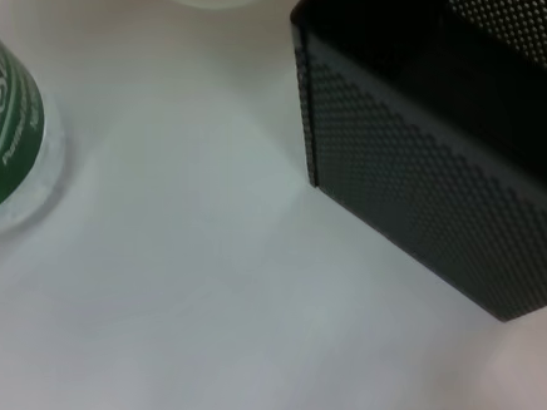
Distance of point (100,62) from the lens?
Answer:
25.6 cm.
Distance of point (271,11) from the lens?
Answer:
25.7 cm.
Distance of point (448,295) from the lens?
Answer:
22.7 cm.
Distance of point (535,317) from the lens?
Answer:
22.4 cm.
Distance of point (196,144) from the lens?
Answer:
24.5 cm.
